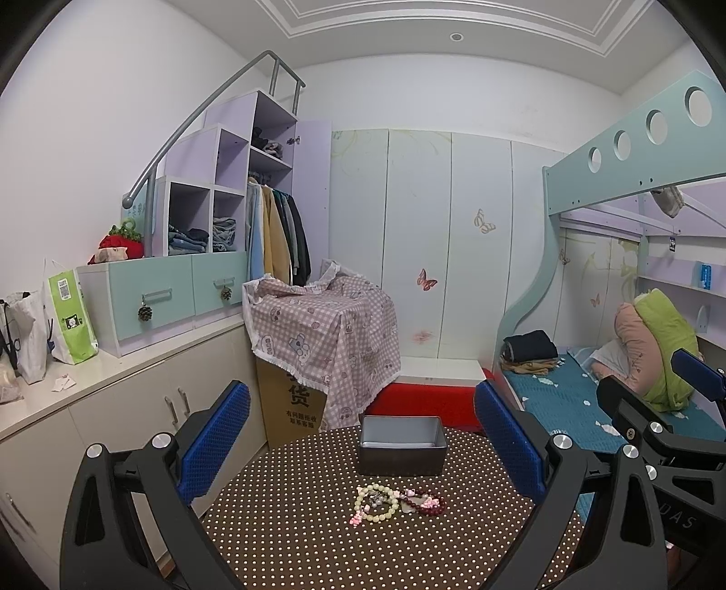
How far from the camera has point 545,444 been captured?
0.214 ft

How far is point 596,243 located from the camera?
1.382 metres

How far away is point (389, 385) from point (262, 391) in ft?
2.233

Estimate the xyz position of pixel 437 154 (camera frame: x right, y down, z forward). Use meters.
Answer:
(0.460, -0.949, 1.556)

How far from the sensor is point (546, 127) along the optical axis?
4.402 feet

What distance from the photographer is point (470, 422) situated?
4.712ft

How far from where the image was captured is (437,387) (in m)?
1.461

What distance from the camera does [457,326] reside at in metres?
1.727

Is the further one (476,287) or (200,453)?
(476,287)

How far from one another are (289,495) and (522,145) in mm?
2056

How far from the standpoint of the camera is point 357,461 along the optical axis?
0.453m

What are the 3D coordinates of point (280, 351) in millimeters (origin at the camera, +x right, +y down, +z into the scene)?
(-355, 196, 1136)

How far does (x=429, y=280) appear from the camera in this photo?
67.56 inches

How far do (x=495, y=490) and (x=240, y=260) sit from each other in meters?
1.298

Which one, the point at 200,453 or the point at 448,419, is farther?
the point at 448,419

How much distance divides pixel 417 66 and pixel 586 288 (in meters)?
1.960

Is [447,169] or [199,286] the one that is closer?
[199,286]
